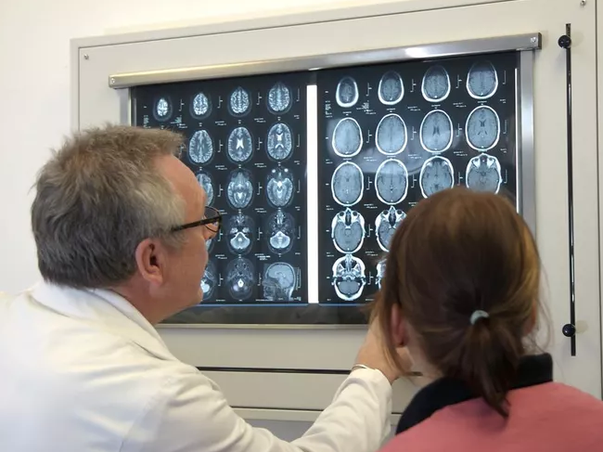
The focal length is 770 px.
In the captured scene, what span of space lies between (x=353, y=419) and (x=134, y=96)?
0.88 meters

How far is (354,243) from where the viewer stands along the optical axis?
1512mm

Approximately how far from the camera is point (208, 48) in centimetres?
161

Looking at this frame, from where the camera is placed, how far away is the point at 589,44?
1368mm

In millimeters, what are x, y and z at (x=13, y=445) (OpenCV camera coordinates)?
(-381, 289, 1012)

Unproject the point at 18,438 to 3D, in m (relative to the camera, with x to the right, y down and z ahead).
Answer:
(-0.37, 0.28, 1.01)

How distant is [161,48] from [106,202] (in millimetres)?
612

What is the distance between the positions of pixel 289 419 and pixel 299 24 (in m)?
0.79

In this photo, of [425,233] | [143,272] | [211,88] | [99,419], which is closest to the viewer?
[425,233]

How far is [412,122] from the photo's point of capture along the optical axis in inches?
58.5

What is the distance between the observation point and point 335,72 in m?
1.54

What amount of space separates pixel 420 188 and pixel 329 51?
33 centimetres

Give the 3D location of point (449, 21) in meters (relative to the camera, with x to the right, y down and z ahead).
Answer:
(0.28, -0.38, 1.45)

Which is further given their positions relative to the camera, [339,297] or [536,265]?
[339,297]

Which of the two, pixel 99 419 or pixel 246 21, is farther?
pixel 246 21

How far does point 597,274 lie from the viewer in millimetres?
1346

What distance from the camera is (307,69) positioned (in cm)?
153

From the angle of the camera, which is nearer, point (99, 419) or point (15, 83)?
point (99, 419)

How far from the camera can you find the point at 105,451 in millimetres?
986

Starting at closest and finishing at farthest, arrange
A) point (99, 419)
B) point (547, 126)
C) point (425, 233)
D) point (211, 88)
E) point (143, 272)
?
1. point (425, 233)
2. point (99, 419)
3. point (143, 272)
4. point (547, 126)
5. point (211, 88)

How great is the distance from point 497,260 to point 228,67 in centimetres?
92

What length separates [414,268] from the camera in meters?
0.85

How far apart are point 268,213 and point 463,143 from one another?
0.41 meters
